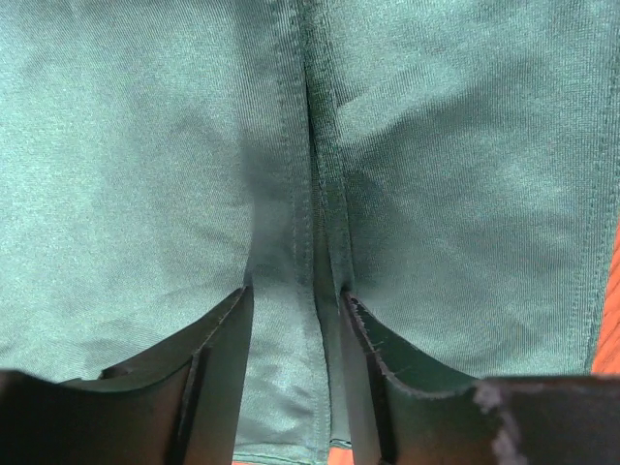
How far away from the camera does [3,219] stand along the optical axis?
0.15m

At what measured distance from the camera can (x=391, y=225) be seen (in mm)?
132

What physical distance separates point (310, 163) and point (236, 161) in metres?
0.03

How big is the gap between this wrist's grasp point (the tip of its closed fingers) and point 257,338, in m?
0.03

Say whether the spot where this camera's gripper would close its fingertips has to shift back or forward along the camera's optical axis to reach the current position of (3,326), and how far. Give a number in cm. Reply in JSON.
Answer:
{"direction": "forward", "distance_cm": 2.7}

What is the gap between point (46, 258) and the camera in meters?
0.15

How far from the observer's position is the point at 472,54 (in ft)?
0.34

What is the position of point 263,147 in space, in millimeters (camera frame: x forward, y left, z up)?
(122, 17, 28)

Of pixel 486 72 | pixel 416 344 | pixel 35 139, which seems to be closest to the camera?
pixel 486 72

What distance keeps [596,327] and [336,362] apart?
106 millimetres

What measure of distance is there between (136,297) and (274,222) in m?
0.07

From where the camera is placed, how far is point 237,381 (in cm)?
11.6

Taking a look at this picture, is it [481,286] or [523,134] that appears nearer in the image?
[523,134]

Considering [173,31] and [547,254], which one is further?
[547,254]

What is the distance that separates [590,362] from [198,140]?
18.0cm

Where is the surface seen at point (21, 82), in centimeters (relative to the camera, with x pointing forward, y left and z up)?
(12.0, 9.5, 4.9)

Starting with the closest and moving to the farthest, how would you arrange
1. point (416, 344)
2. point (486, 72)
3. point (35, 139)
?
point (486, 72) < point (35, 139) < point (416, 344)

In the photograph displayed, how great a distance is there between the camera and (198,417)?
76 mm

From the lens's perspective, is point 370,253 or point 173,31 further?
point 370,253

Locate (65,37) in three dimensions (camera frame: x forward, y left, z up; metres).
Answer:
(0.111, 0.075, 0.059)

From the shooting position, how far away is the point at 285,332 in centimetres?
16.2

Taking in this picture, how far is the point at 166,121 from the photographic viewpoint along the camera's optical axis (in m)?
0.12

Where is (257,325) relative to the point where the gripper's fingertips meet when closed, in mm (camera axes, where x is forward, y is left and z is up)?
(13, 17, -14)

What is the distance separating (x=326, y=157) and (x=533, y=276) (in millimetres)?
89

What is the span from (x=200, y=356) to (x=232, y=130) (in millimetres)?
71

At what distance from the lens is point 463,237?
0.438 ft

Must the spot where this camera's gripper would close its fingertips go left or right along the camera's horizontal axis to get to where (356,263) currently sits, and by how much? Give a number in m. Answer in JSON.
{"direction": "right", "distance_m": 0.023}
